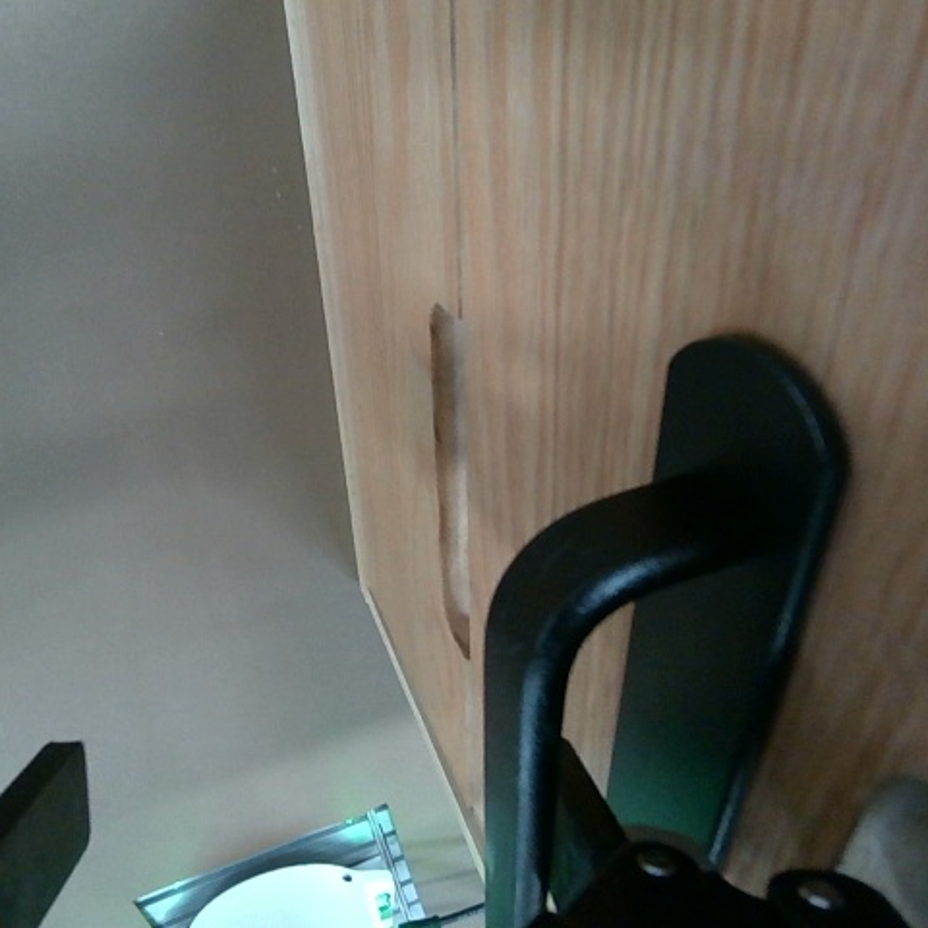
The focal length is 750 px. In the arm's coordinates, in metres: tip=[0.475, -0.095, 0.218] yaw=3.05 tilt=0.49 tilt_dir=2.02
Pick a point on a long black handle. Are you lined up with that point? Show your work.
Long black handle: pixel (644, 638)
Where the gripper would land: (200, 338)
Error right in the picture ≈ 0.057 m
Error up in the picture ≈ 0.036 m, after correcting for the viewing angle (in raw pixels, the point is below the landing spot)
Picture right, in the arm's axes = (cos(yaw), sin(yaw)) = (cos(3.05), sin(3.05)) = (-0.996, 0.091)
Picture up, in the arm's axes = (-sin(yaw), cos(yaw)) = (-0.091, -0.996)
Move = error right × picture right + error up × picture up = 0.057 × (-0.996, 0.091) + 0.036 × (-0.091, -0.996) = (-0.060, -0.031) m
Goal = tip + move = (0.475, -0.095) + (-0.060, -0.031) = (0.415, -0.126) m
Distance to move = √((-0.060)² + (-0.031)²) = 0.068 m
Lined up (within 0.02 m)? 0.068 ≥ 0.02, so no
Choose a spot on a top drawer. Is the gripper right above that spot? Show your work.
Top drawer: pixel (662, 232)
Where the gripper would land: (200, 338)
Error right in the picture ≈ 0.054 m
Error up in the picture ≈ 0.103 m
Picture right, in the arm's axes = (cos(yaw), sin(yaw)) = (cos(3.05), sin(3.05)) = (-0.996, 0.091)
Picture up, in the arm's axes = (-sin(yaw), cos(yaw)) = (-0.091, -0.996)
Move = error right × picture right + error up × picture up = 0.054 × (-0.996, 0.091) + 0.103 × (-0.091, -0.996) = (-0.063, -0.098) m
Goal = tip + move = (0.475, -0.095) + (-0.063, -0.098) = (0.412, -0.193) m
Distance to move = √((-0.063)² + (-0.098)²) = 0.117 m
Lined up (within 0.02 m)? 0.117 ≥ 0.02, so no
